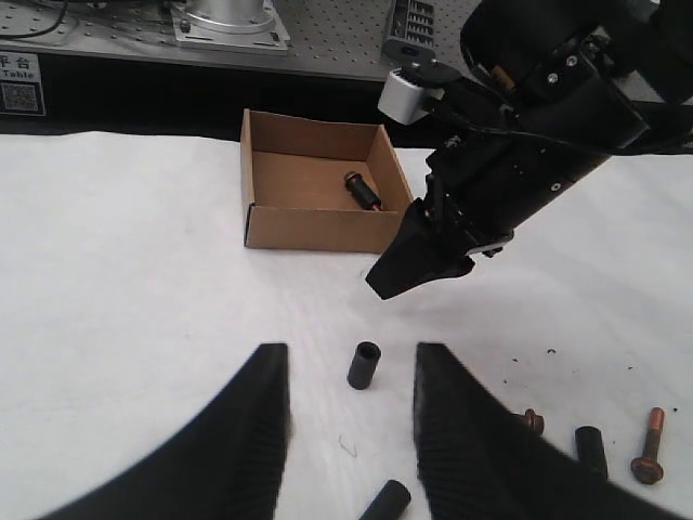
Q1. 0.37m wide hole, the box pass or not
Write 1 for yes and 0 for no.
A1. 1

